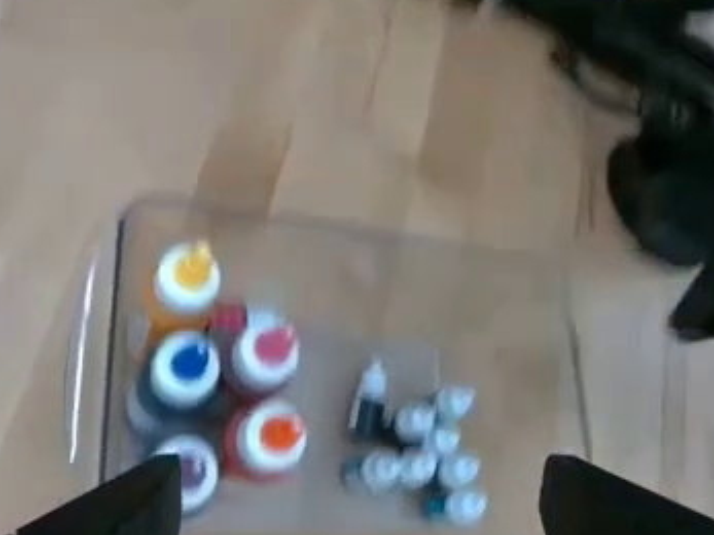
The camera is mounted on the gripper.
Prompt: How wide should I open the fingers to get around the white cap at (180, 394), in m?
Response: Best guess: 0.029 m.

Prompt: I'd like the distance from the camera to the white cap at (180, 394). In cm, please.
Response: Depth: 28.5 cm.

